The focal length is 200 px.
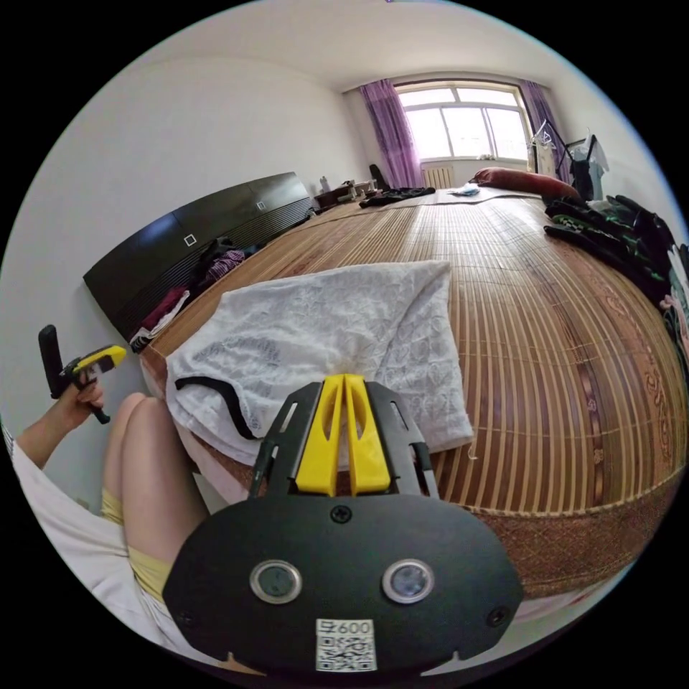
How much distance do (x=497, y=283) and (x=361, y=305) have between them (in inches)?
11.98

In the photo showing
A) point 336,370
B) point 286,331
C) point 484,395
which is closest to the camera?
point 484,395

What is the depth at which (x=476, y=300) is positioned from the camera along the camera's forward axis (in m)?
0.329

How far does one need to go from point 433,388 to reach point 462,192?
6.002 feet

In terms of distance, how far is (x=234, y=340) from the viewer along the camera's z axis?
0.474m

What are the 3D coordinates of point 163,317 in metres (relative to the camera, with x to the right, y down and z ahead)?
(-1.175, -0.242, 1.036)

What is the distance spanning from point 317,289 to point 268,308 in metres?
0.146

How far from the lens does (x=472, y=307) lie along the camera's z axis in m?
0.320

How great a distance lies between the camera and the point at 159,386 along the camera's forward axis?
0.531 m

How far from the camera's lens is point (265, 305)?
0.544 meters

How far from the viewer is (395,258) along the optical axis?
1.875 ft

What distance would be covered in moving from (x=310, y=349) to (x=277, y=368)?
68mm

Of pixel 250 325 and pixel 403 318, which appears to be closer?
pixel 403 318

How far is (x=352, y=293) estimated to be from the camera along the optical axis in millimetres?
434

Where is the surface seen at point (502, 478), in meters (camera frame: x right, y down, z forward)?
(0.161, 0.123, 0.138)

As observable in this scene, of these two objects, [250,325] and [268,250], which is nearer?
[250,325]

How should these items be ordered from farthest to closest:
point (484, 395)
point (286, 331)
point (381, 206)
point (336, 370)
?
point (381, 206) → point (286, 331) → point (336, 370) → point (484, 395)

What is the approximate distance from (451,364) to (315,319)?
0.919ft

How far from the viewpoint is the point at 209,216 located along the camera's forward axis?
1.624m

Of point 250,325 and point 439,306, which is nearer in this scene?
point 439,306

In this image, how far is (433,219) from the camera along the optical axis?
77.9cm

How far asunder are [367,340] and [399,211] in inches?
47.36

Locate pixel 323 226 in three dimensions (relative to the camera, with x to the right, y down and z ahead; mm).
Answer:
(-125, -984, 1387)
